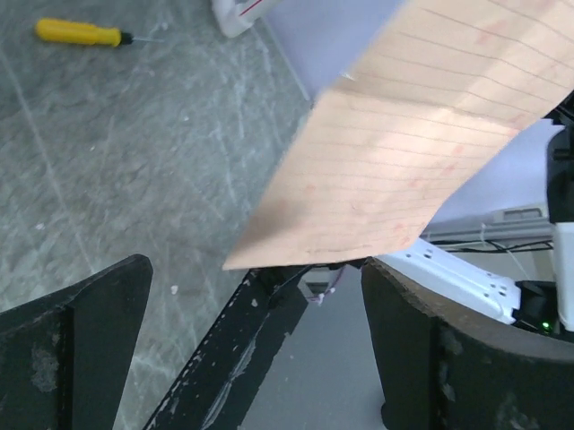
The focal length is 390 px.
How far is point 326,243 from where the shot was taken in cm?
19.8

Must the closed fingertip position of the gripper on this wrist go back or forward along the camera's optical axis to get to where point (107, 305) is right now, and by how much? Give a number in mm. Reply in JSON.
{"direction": "back", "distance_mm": 40}

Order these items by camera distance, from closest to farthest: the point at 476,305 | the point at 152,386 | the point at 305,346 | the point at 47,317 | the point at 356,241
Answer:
the point at 47,317, the point at 356,241, the point at 152,386, the point at 476,305, the point at 305,346

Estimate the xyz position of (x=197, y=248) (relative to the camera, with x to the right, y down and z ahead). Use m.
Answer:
(-0.113, 0.043, 0.486)

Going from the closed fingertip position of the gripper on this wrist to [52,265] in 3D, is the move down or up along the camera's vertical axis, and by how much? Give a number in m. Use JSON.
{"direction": "down", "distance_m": 0.030}

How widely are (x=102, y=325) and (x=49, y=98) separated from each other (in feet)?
1.178

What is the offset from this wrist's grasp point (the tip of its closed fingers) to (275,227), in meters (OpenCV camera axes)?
(0.008, -0.013, 0.022)

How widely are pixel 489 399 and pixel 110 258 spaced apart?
15.80 inches

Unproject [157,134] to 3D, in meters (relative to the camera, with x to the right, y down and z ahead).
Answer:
(-0.158, -0.097, 0.464)

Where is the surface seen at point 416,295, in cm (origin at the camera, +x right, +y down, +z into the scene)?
(3.4, 2.1, 10.4)

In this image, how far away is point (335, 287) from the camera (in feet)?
2.259

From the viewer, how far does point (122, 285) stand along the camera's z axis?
0.119 m

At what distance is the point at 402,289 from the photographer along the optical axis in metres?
0.108

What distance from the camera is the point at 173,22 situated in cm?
50.4

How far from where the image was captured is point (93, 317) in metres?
0.100

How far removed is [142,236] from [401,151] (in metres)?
0.342

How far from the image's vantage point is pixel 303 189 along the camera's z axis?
0.522 feet

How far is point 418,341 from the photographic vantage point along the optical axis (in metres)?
0.093

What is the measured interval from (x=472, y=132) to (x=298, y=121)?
1.718 feet

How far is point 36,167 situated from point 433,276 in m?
0.467

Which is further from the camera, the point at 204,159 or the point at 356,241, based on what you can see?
the point at 204,159

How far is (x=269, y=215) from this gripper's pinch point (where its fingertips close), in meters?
0.024

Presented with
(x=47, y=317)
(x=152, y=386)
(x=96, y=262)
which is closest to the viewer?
(x=47, y=317)

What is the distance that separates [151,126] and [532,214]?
0.698m

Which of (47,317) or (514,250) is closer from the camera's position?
(47,317)

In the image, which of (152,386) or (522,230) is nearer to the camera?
(152,386)

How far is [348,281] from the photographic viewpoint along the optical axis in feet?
2.398
